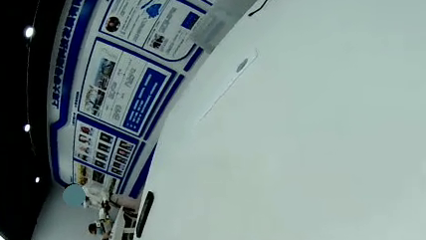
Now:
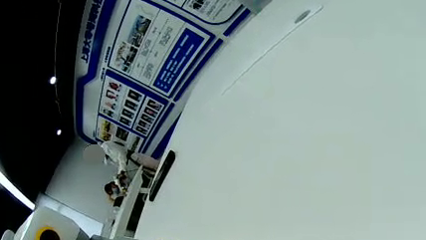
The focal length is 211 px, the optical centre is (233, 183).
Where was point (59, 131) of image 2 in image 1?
[37, 179]
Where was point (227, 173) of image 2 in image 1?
[195, 206]
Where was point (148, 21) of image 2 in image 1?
[113, 63]
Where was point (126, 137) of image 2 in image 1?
[103, 180]
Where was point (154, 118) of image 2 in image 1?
[127, 158]
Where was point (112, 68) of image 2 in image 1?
[83, 112]
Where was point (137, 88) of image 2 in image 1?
[108, 130]
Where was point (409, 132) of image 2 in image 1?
[292, 165]
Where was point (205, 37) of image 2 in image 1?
[167, 74]
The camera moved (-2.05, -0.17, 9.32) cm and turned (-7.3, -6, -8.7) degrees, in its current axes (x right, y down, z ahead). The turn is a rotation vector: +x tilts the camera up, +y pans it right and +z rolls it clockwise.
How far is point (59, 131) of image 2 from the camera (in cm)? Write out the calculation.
In image 1: (37, 179)
Lens distortion: too large to triangulate
Estimated depth ≈ 271.6 cm
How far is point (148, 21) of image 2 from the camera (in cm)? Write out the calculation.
In image 1: (113, 63)
Lens distortion: too large to triangulate
Estimated depth ≈ 155.3 cm
